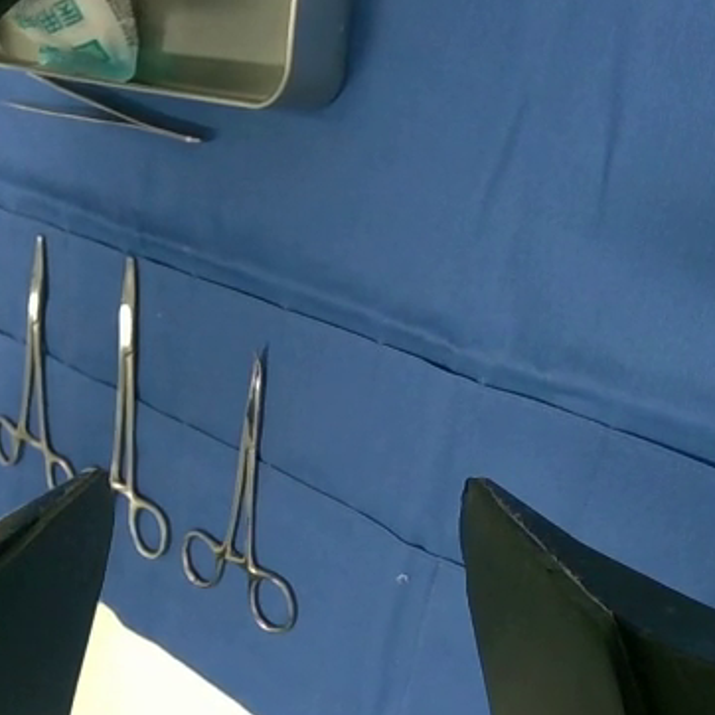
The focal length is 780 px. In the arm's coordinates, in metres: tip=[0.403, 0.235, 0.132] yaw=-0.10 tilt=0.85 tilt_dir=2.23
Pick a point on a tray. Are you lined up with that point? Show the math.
Tray: pixel (243, 4)
Spot straight below the gripper: (529, 370)
Error right in the image: about -0.110 m
Error up in the image: about 0.112 m
Image right, in the arm's axes = (cos(yaw), sin(yaw)) = (cos(-0.10), sin(-0.10)) = (0.995, -0.100)
Image up, in the arm's axes = (-sin(yaw), cos(yaw)) = (0.100, 0.995)
Move = error right * image right + error up * image up = -0.110 * (0.995, -0.100) + 0.112 * (0.100, 0.995) = (-0.098, 0.122) m
New position = tip + move = (0.403, 0.235) + (-0.098, 0.122) = (0.305, 0.357) m
Length of the move = sqrt((-0.098)^2 + 0.122^2) = 0.156 m
Lined up (within 0.02 m)? 0.156 >= 0.02, so no
